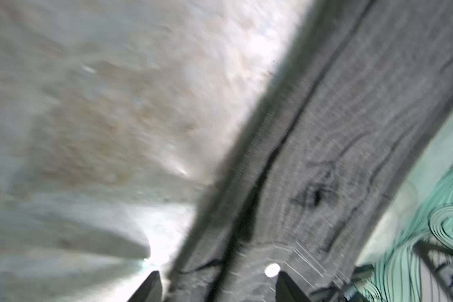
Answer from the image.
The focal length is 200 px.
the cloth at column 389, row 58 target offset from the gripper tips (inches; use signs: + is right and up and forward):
+3.6, +3.5, +2.1
